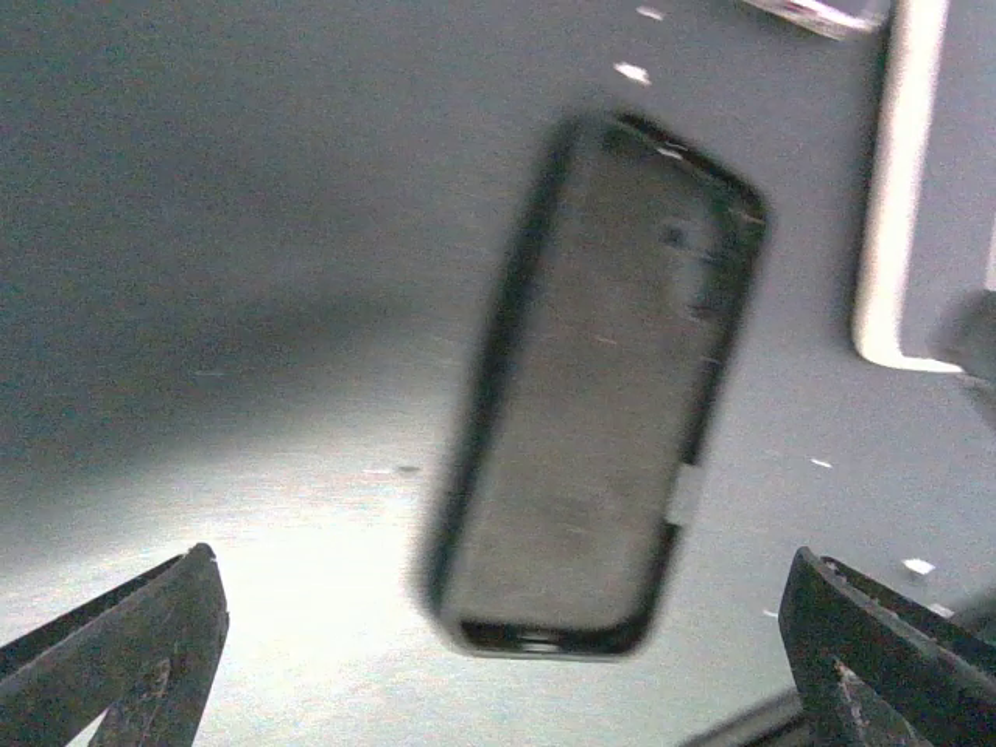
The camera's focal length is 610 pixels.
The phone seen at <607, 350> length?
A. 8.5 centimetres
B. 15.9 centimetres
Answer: B
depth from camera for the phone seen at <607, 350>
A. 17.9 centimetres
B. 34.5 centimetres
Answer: A
